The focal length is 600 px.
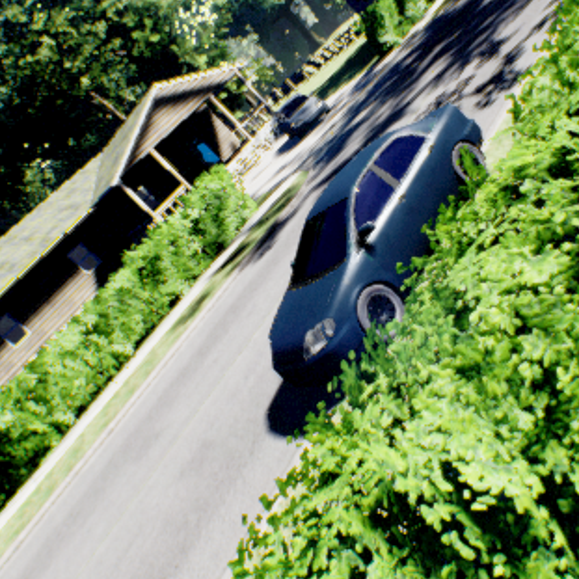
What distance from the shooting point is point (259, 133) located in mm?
34316

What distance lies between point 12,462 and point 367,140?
1298 cm

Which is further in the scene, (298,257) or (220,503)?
(298,257)

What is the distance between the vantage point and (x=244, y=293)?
15060 millimetres

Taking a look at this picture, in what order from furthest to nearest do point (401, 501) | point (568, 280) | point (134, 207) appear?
point (134, 207) > point (568, 280) > point (401, 501)

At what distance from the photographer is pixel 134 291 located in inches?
808

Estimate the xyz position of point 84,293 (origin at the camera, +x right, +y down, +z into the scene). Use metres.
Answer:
(-10.84, -0.04, 33.57)

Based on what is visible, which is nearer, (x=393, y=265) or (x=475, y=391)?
(x=475, y=391)

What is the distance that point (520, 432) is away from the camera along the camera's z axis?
271cm

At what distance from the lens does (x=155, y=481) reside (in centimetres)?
1057

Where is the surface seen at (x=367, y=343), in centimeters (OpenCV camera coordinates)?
(48, 30, 355)

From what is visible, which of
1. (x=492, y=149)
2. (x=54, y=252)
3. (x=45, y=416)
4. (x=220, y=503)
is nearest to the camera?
(x=220, y=503)

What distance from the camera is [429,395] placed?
3.02m

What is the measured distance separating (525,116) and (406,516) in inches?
143

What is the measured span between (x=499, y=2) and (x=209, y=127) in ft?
78.9

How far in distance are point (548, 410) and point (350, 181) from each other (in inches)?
220

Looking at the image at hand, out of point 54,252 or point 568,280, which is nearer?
point 568,280

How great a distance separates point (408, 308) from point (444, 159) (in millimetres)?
5491

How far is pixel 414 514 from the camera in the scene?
2.73 meters

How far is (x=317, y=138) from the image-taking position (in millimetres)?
24482

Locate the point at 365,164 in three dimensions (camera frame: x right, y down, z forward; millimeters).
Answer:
(1104, -1805, 8265)

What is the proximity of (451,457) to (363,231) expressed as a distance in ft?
17.2

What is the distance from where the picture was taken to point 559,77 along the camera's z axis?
4065mm
